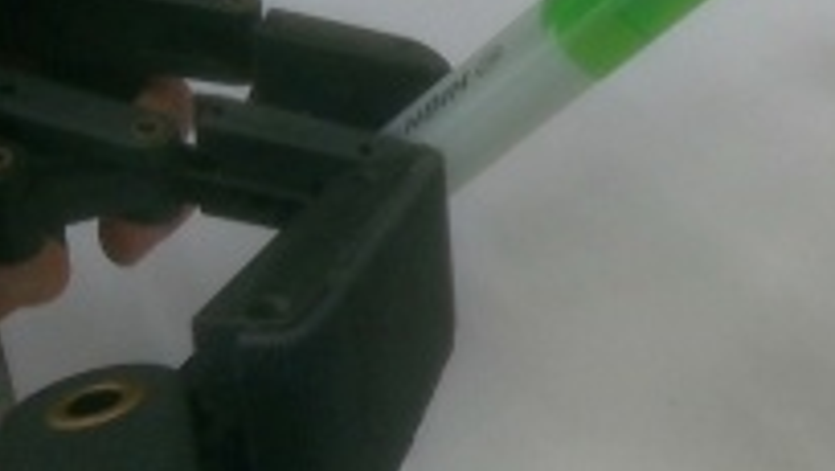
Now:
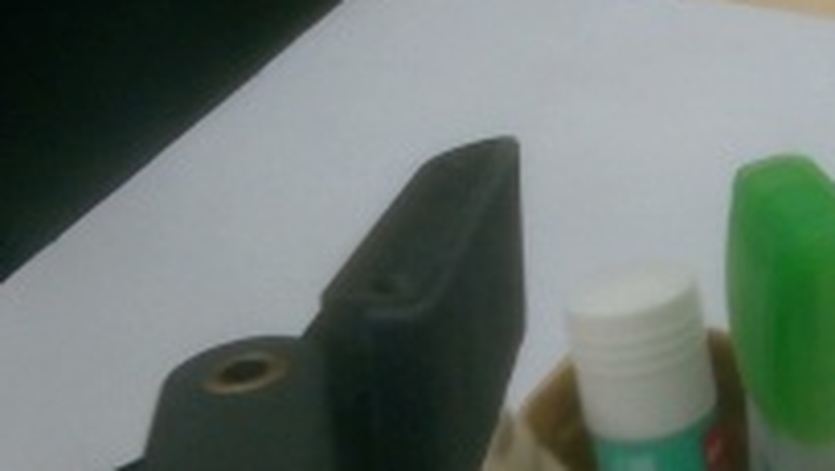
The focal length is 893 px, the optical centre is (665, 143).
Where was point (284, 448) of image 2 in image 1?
on the gripper
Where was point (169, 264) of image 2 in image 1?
out of view
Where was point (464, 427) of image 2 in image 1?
on the gripper
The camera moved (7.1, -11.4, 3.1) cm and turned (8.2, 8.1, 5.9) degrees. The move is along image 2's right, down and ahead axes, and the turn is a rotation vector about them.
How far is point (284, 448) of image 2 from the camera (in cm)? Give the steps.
In image 1: it moves with the camera, so can't triangulate
Depth ≈ 6.2 cm
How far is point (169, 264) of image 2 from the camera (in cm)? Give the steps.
In image 1: out of view, so can't triangulate
Depth ≈ 38.4 cm
